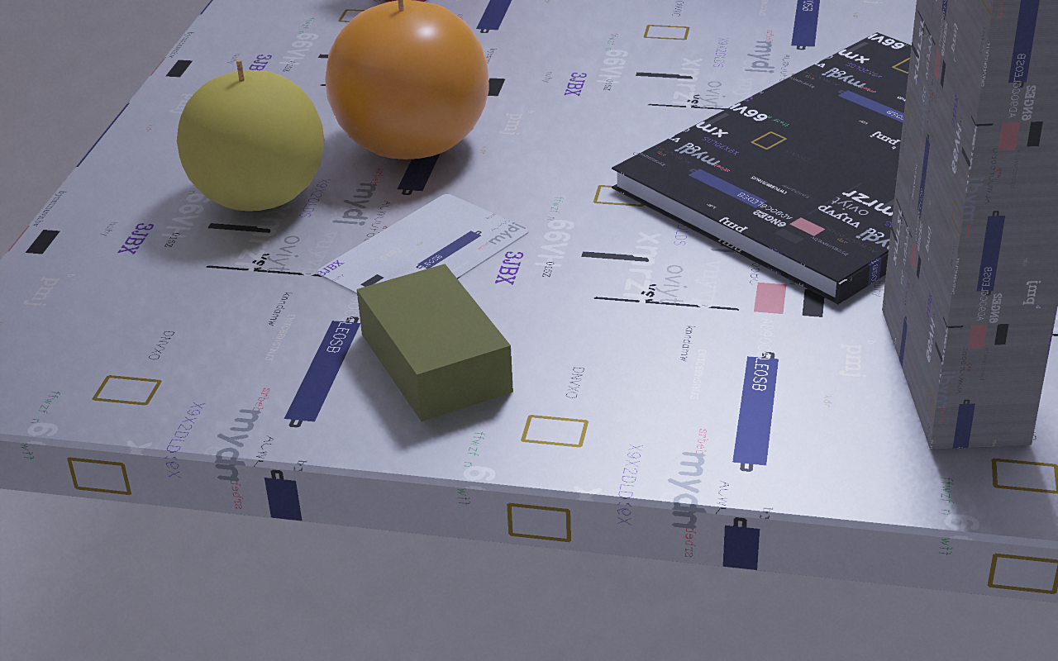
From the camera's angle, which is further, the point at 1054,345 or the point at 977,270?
the point at 1054,345

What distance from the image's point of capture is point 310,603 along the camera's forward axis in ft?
5.24

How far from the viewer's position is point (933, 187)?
599 mm

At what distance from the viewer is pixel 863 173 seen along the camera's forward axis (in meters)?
0.77

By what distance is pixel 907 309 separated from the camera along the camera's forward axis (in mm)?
649

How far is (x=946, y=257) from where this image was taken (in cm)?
58.5

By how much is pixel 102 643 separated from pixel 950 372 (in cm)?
115.1

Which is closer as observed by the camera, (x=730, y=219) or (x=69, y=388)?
(x=69, y=388)

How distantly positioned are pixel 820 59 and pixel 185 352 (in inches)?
15.46

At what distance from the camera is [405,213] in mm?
774

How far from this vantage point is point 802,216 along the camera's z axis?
738mm

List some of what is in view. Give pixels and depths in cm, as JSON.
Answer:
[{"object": "block", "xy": [435, 341], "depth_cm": 65.0}, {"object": "card", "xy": [426, 244], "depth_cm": 75.0}]

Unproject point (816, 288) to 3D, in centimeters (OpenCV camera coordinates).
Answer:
(12.4, -1.8, 71.0)

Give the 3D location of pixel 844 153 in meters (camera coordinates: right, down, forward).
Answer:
(0.150, -0.085, 0.782)

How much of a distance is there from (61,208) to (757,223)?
33.2 cm

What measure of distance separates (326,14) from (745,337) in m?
0.39

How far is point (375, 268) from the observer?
0.73 m

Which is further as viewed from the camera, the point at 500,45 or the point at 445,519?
the point at 500,45
